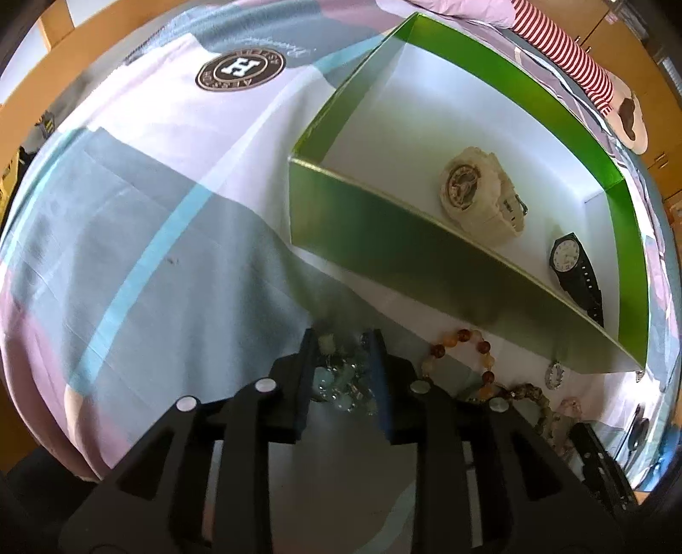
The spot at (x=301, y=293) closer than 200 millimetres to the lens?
yes
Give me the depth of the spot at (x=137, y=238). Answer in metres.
I'd say 0.122 metres.
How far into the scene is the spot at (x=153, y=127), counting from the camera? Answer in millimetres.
About 141 millimetres.
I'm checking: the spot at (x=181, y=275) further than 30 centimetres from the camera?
no
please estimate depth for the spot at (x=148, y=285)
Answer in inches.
I'd say 4.6 inches.
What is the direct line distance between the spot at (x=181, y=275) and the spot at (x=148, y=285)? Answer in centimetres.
The distance is about 2.3 centimetres.
